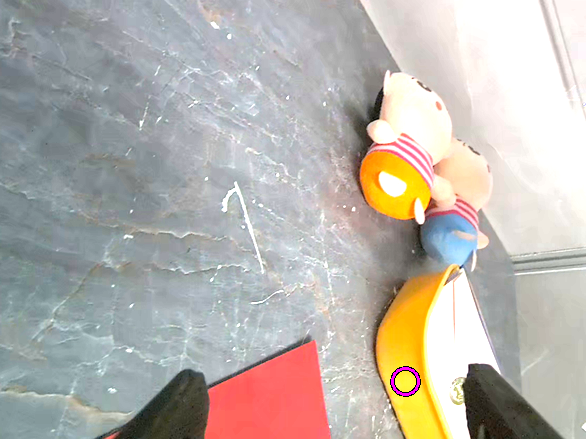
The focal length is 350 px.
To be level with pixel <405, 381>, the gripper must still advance 15.8 centimeters.
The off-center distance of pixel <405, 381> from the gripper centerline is 6.7 centimeters to the right.
